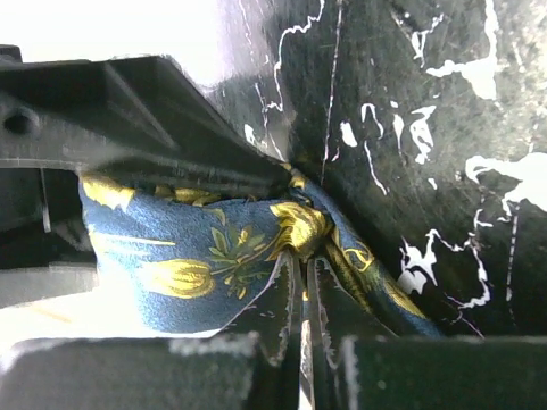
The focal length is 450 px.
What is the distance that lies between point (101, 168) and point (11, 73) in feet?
0.12

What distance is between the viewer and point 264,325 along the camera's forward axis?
8.5 centimetres

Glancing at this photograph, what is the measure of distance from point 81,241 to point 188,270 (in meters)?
0.06

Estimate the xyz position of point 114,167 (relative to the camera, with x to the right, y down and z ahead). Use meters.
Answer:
(-0.046, -0.011, 0.133)

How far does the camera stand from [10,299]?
0.17 meters

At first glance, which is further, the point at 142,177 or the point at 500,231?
the point at 142,177

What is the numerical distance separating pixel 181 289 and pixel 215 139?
0.05 metres

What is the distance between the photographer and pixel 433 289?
4.11 inches

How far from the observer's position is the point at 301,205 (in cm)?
14.1

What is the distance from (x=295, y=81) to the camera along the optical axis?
129mm

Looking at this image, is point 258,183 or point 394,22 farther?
point 258,183

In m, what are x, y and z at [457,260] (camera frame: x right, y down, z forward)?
(0.039, 0.012, 0.090)

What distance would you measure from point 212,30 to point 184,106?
0.05 metres

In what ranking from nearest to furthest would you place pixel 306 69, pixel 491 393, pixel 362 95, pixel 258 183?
pixel 491 393 → pixel 362 95 → pixel 306 69 → pixel 258 183

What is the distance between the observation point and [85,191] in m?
0.14

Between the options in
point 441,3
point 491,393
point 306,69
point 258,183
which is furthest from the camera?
point 258,183

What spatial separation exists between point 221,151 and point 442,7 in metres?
0.09

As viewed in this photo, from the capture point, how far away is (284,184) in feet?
0.48

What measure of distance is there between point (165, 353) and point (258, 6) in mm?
120

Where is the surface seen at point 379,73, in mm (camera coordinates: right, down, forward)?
(22, -27, 90)

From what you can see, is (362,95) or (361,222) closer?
(362,95)

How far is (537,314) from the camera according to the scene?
0.07 metres

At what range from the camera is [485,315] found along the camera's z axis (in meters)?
0.09
